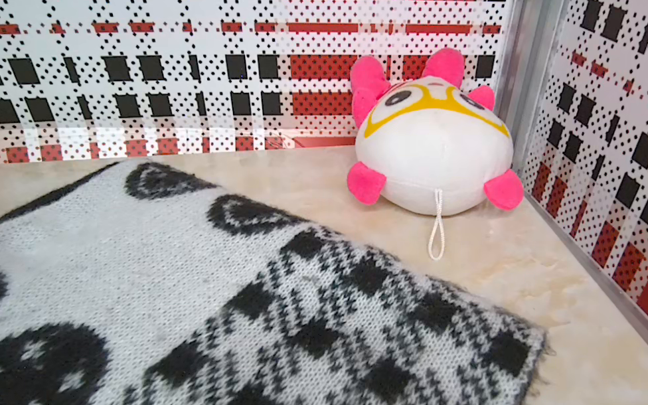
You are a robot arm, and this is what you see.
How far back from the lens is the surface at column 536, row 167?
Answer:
approximately 46.9 centimeters
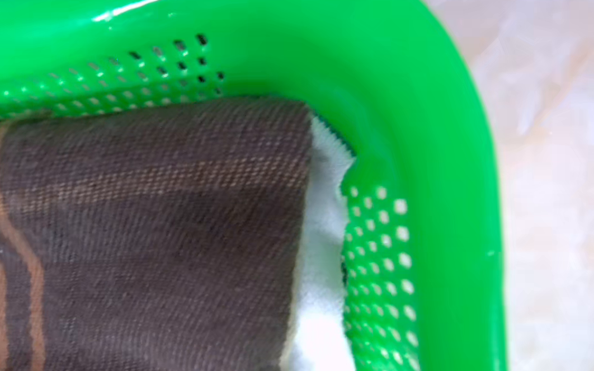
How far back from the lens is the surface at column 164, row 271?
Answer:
approximately 13.2 centimeters
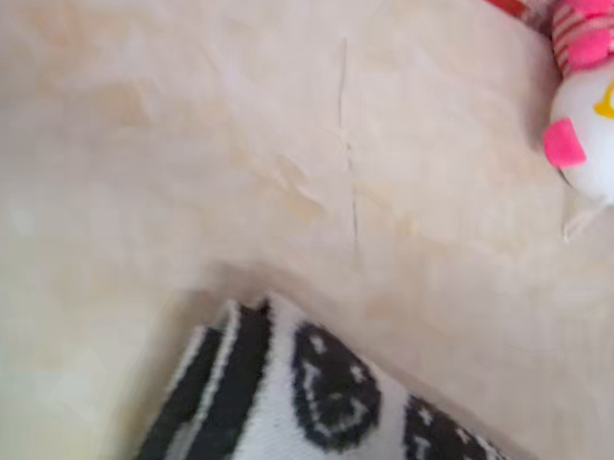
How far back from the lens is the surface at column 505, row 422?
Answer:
approximately 44.0 centimeters
